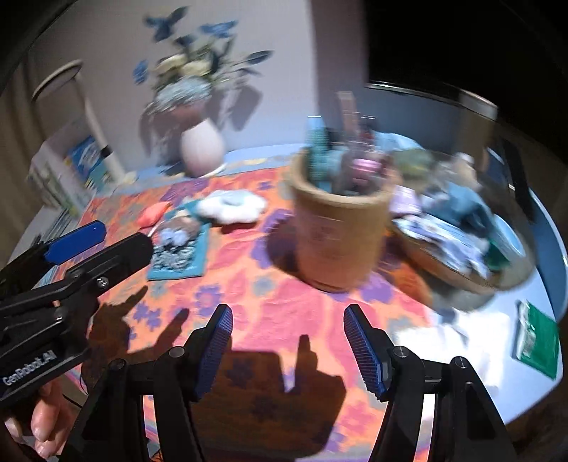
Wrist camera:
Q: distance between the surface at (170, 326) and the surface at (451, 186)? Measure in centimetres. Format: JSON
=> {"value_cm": 37}
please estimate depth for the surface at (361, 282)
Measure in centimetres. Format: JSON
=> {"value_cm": 22}
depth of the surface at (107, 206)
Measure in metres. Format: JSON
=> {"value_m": 0.43}
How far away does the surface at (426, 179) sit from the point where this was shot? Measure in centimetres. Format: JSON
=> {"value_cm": 33}
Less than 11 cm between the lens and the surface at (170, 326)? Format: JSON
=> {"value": false}
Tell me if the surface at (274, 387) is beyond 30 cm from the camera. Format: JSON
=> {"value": false}
